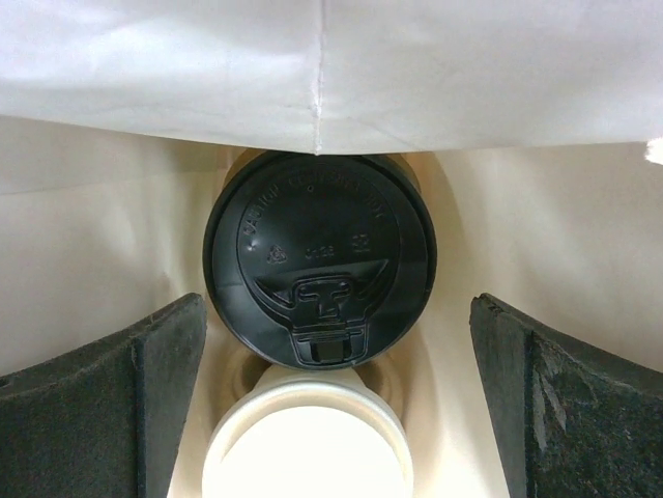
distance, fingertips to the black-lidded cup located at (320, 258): 1.8 cm
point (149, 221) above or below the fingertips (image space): above
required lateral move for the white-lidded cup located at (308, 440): left
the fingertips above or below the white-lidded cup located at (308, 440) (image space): above
